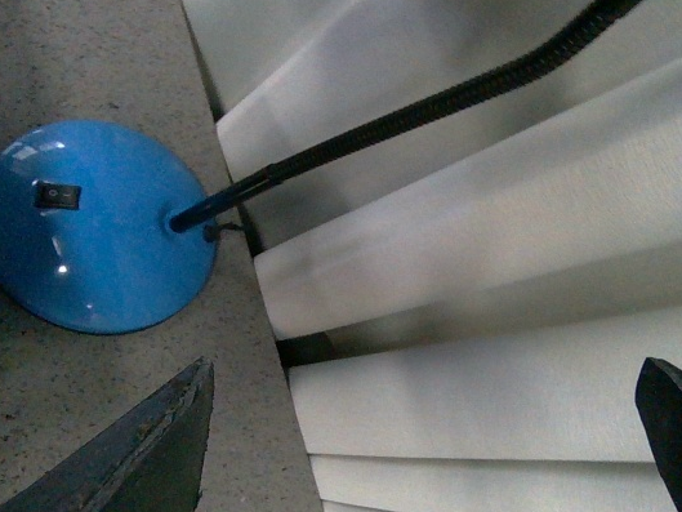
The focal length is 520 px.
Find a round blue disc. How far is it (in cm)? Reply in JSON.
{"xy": [77, 201], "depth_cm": 29.7}
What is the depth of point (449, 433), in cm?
28.4
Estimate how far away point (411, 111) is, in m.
0.202
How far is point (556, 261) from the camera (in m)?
0.242
